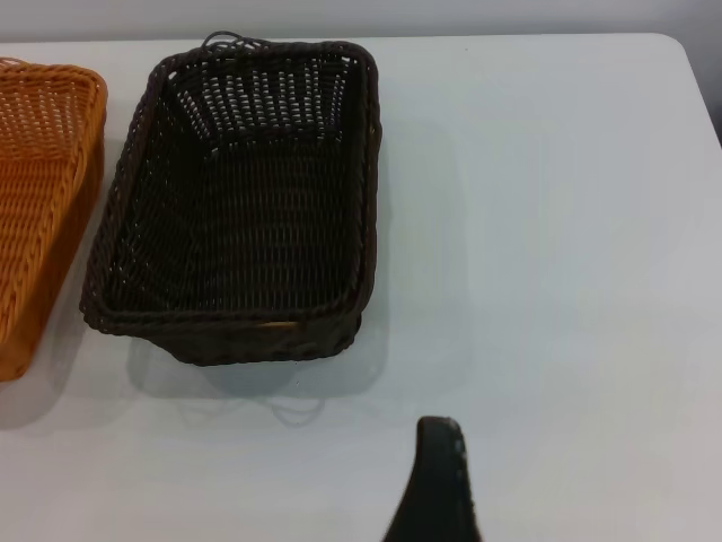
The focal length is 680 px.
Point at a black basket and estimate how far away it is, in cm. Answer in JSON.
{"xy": [243, 203], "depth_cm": 60.3}
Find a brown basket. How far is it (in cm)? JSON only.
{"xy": [40, 191], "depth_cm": 63.0}
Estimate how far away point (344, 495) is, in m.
0.466
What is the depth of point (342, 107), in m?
0.611
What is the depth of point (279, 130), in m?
0.641
